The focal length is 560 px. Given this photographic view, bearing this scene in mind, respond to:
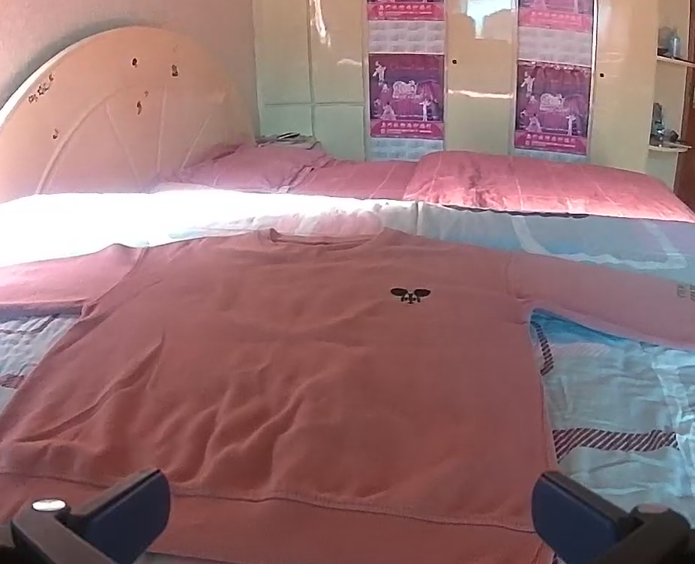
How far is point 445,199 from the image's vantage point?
160.1cm

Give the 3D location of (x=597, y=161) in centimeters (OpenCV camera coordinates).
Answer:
(128.5, -65.4, 264.6)

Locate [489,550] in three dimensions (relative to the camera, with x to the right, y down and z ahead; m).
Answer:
(0.086, 0.160, 0.300)

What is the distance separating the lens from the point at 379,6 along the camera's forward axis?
8.318 ft

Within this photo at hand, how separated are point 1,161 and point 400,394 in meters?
1.226

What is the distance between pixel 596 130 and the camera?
258.1 centimetres

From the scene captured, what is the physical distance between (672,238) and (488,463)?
592mm

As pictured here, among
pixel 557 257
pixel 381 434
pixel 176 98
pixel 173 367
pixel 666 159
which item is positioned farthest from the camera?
pixel 666 159

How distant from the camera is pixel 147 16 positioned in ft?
5.924

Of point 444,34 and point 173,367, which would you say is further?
point 444,34

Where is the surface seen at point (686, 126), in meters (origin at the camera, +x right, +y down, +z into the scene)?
(1.978, -0.978, 2.774)

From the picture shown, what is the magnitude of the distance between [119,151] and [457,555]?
5.575 feet

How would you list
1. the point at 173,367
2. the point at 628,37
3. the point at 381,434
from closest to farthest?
the point at 381,434, the point at 173,367, the point at 628,37

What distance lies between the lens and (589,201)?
1.594 meters

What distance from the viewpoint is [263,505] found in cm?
34.6

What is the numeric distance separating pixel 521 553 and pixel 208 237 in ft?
2.070

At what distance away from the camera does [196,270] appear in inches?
27.62

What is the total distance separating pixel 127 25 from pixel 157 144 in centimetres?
46.2

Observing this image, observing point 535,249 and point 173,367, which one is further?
point 535,249

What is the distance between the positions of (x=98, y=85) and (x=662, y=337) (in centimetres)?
162.3

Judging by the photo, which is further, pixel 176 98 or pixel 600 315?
pixel 176 98

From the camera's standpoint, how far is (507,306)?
57.9 cm

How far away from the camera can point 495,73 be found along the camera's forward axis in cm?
257.2
